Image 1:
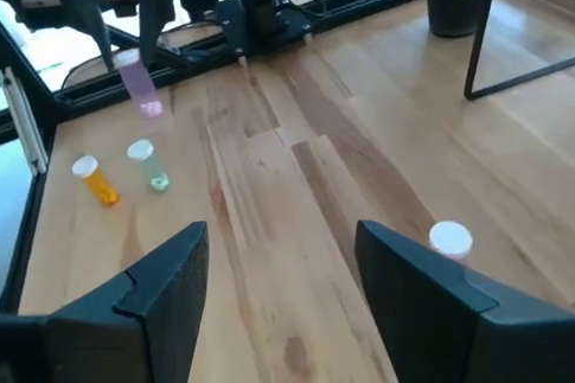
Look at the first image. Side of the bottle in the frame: left.
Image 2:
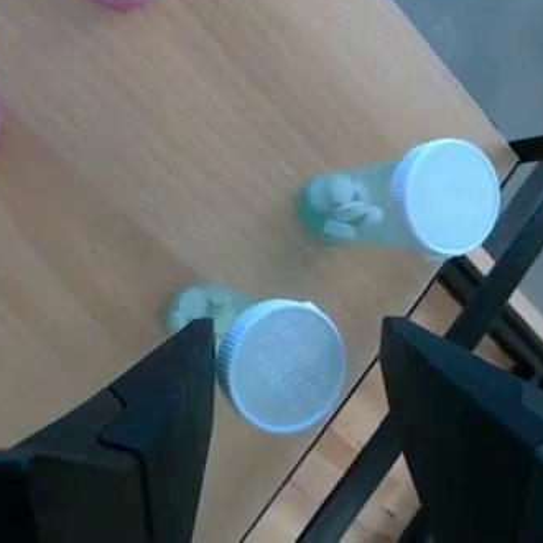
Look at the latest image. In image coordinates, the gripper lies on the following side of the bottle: left.
